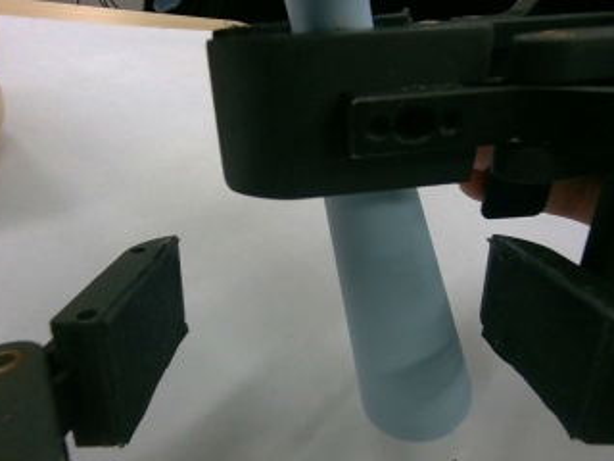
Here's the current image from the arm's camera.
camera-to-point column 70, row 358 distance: 0.07 metres.
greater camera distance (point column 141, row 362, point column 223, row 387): Point column 223, row 387.
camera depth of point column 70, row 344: 0.07 metres.
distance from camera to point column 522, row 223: 0.32 metres.
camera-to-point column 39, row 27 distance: 0.29 metres.
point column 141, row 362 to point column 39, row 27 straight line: 0.31 metres.
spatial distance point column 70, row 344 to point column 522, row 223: 0.33 metres.
